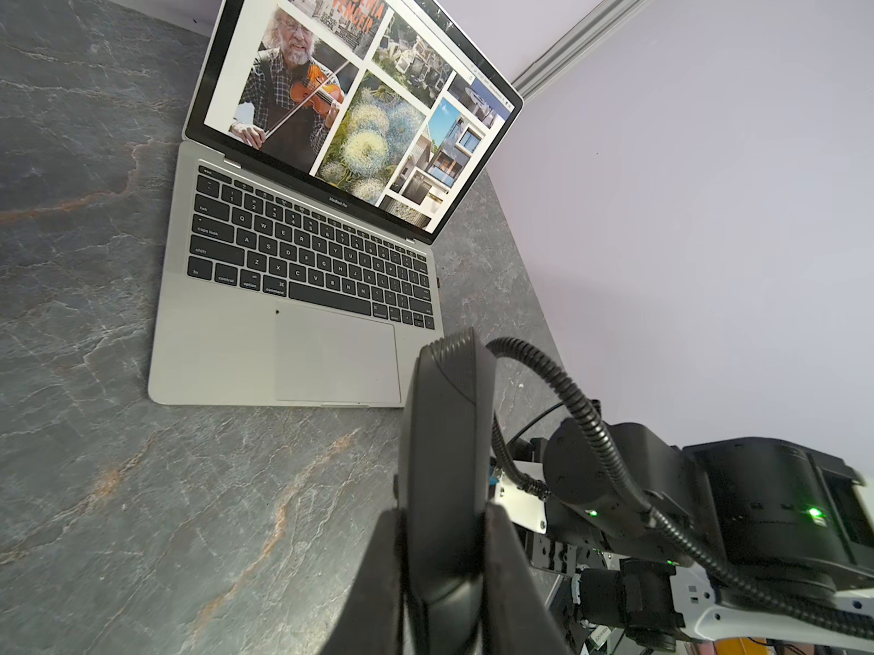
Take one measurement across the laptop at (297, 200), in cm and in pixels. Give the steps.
Real size ≈ 30.8 cm
Endpoints: (174, 184), (447, 220)
Apparent size = √((447 - 174)² + (220 - 184)²) = 275 px
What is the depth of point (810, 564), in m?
0.17
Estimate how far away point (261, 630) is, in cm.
25.9
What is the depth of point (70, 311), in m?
0.24
